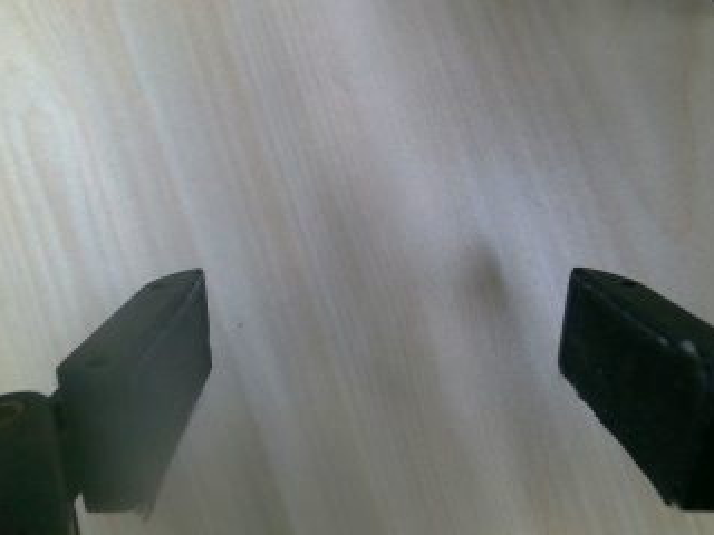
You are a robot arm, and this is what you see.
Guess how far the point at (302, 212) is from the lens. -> Its depth is about 0.141 m.
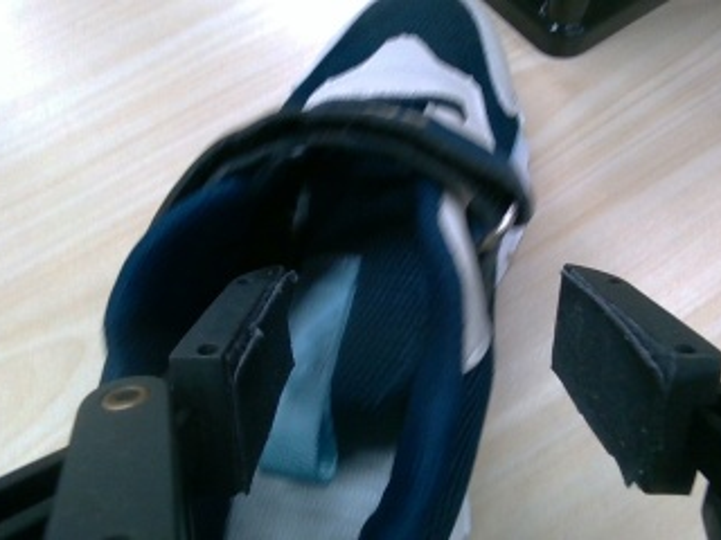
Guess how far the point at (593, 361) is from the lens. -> Its depth is about 0.086 m.
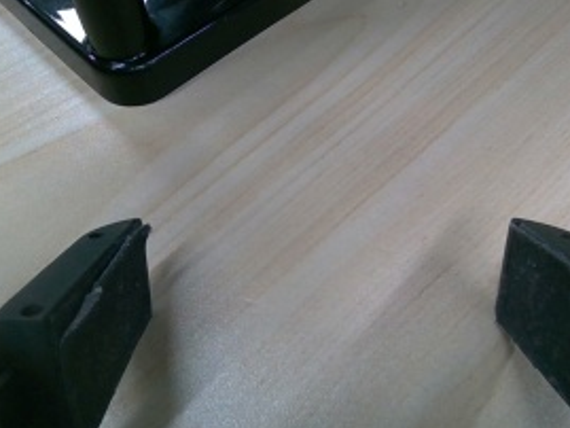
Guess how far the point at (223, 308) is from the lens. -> Its depth is about 0.104 m.
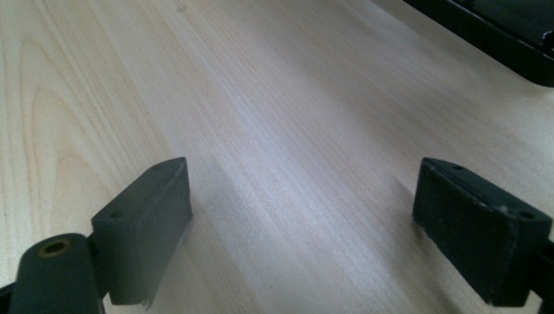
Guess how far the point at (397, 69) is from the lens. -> Its depth is about 0.135 m.
